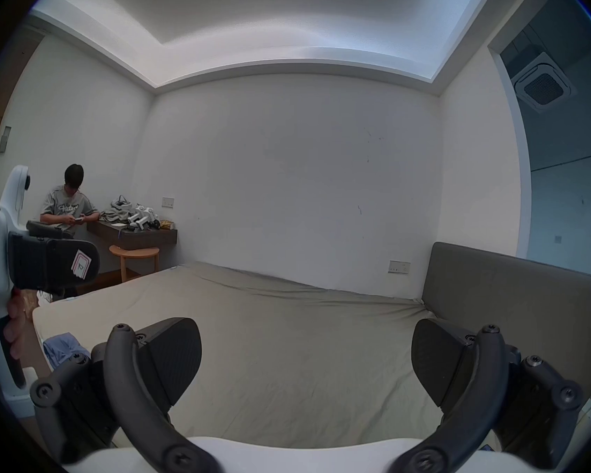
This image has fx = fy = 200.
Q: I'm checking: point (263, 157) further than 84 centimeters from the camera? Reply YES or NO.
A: YES
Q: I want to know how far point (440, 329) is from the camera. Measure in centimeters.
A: around 6.6 centimeters
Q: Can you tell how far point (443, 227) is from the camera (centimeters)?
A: around 123.0 centimeters
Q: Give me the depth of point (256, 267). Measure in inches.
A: around 62.7 inches
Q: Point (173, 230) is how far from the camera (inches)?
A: around 66.0 inches
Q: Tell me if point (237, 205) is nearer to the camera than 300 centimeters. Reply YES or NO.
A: YES
